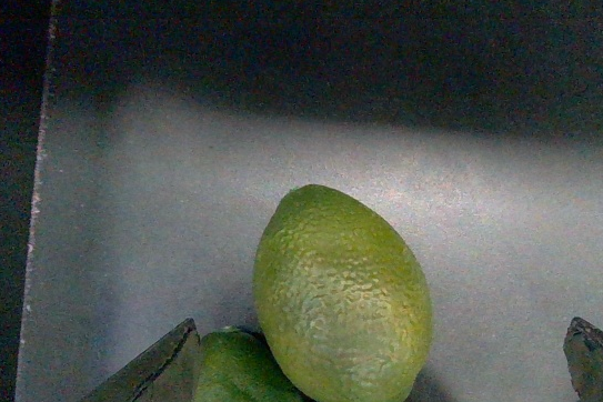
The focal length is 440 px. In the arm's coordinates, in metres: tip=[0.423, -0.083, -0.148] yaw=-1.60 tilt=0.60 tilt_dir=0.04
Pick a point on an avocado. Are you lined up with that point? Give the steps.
Avocado: at (342, 294)
Spot straight below the gripper: (367, 312)
Error right in the image ≈ -0.008 m
Error up in the image ≈ 0.006 m
Image right, in the arm's axes = (cos(yaw), sin(yaw)) = (cos(-1.60), sin(-1.60)) = (-0.029, -1.000)
Image up, in the arm's axes = (-sin(yaw), cos(yaw)) = (1.000, -0.029)
Move = error right · image right + error up · image up = -0.008 · (-0.029, -1.000) + 0.006 · (1.000, -0.029) = (0.006, 0.008) m
New position = tip + move = (0.423, -0.083) + (0.006, 0.008) = (0.429, -0.075) m
Length of the move = √(0.006² + 0.008²) = 0.010 m
Lined up (within 0.02 m)? 0.010 < 0.02, so yes
